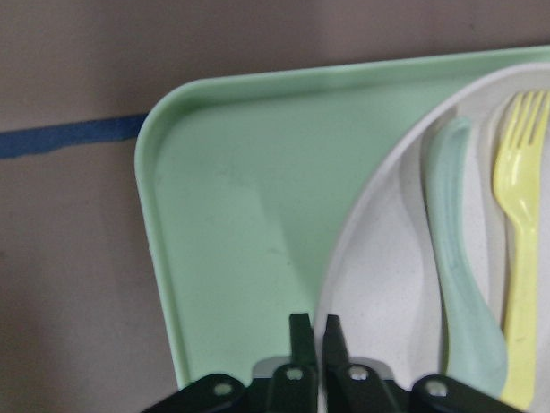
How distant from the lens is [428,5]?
0.227 metres

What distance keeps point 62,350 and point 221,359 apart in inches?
3.15

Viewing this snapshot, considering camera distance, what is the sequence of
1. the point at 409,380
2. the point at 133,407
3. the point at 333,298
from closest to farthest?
the point at 333,298 < the point at 409,380 < the point at 133,407

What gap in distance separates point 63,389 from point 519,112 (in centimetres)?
25.6

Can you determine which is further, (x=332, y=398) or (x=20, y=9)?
(x=20, y=9)

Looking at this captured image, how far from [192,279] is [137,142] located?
0.074 m

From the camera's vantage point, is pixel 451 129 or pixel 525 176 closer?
pixel 451 129

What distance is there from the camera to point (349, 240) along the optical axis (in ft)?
0.563

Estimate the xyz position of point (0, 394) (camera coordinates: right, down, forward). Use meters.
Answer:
(-0.132, 0.091, 0.201)

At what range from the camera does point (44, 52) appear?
0.184m

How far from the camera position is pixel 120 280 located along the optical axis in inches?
8.22

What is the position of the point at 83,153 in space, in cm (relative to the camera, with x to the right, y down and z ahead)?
(-8.8, -2.4, 19.4)

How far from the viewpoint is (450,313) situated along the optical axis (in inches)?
7.80

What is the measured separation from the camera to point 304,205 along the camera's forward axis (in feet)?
0.753

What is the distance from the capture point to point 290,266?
234 millimetres

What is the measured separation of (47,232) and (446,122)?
18.6 cm

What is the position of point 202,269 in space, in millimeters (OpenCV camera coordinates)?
(-37, 32, 217)

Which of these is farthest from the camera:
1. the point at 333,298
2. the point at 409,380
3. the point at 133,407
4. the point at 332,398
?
the point at 133,407

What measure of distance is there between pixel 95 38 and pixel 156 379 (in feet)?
0.563

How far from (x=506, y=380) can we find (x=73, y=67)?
0.849 ft

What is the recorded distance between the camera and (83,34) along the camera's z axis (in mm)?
187

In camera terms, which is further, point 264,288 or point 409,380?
point 264,288

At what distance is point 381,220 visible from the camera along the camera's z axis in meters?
0.178
